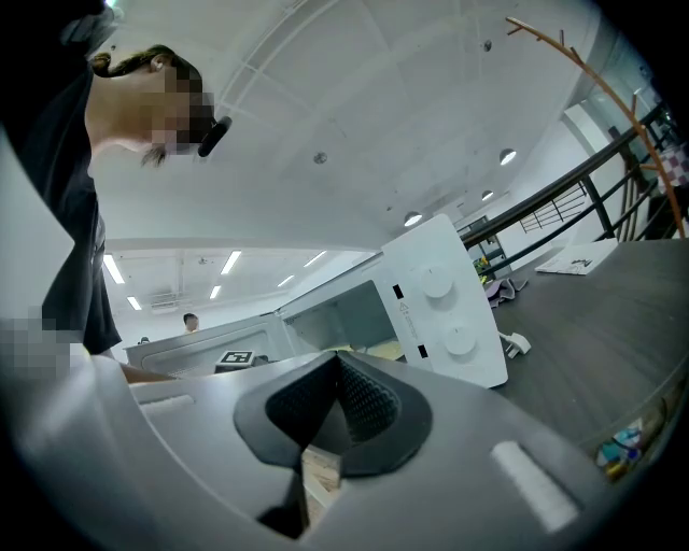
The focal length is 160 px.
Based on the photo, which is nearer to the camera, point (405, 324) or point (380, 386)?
point (380, 386)

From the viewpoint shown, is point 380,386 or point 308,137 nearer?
point 380,386

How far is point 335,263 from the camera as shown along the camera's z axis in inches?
241.20

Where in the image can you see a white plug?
(516, 345)

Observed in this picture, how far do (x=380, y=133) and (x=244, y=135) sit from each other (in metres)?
2.332

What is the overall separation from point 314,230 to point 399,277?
9.658ft

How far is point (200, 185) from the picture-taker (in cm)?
157.8

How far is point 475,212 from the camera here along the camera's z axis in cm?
513.0

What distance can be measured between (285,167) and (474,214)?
673.0cm

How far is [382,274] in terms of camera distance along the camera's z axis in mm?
259

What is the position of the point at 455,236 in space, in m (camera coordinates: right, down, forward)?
(0.137, -0.044, 0.168)

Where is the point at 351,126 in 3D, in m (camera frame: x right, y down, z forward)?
(0.188, -2.492, 2.211)

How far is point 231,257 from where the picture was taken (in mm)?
3505

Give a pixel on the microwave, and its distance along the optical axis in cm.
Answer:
[441,313], 18.3 cm

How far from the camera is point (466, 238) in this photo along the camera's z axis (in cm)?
74.0

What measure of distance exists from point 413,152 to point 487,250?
5.113 m

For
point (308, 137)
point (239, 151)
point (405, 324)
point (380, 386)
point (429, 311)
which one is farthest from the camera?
point (308, 137)

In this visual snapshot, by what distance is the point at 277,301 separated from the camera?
258.75 inches

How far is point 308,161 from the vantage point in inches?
102.64
